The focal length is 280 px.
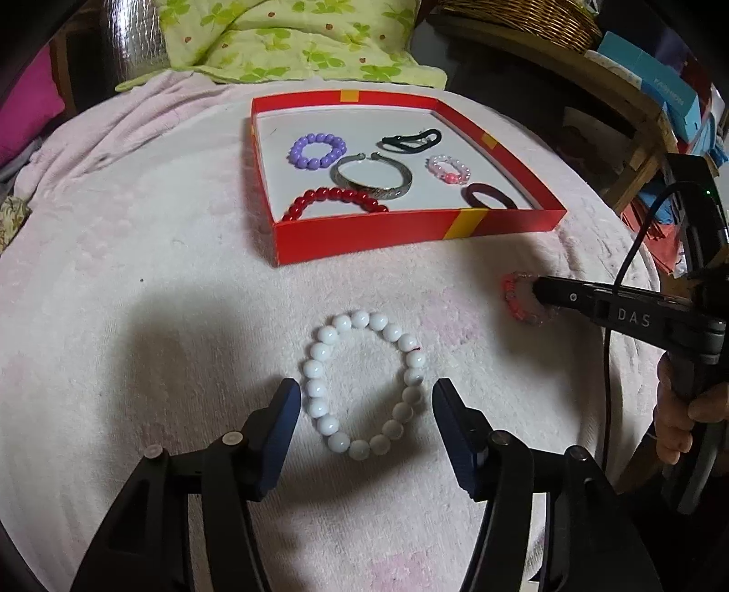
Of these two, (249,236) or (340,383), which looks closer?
(340,383)

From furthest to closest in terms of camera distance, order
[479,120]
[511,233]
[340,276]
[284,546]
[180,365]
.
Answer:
[479,120] > [511,233] > [340,276] > [180,365] > [284,546]

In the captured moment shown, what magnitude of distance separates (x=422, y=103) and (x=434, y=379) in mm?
390

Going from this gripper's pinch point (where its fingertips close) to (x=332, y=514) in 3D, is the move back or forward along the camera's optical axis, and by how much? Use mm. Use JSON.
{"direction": "back", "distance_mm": 29}

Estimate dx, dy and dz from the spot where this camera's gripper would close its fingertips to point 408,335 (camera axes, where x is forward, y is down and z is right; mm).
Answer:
(17, -22, 24)

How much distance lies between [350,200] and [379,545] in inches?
8.15

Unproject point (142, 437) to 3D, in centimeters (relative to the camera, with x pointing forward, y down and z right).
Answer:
(9.9, 6.4, -11.4)

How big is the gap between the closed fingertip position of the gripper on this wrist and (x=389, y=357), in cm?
2.1

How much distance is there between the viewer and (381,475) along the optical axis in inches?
4.45

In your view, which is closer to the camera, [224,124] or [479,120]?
[224,124]

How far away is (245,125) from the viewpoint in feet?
0.868

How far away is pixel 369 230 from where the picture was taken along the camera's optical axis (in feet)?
0.510

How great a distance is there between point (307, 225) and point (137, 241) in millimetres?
148

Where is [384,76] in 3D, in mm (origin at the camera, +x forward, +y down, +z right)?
(452, -522, 45)

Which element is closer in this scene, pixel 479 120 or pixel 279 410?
pixel 279 410

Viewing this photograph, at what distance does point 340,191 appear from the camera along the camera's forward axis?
0.182 metres

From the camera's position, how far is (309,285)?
15.6cm

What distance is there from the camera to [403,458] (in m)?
0.118

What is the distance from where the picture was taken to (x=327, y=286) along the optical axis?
157mm

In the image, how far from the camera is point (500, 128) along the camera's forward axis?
0.396 m

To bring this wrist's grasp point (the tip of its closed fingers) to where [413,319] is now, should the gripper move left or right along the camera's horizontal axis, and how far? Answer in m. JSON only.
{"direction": "right", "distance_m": 0.027}

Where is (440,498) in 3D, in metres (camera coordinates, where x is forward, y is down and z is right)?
(0.110, 0.090, 0.037)

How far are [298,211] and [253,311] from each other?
7.1 centimetres

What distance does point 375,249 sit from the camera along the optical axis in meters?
0.174

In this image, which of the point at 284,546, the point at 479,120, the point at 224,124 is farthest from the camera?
the point at 479,120

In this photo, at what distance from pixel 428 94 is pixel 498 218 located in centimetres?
47.9

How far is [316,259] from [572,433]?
0.657ft
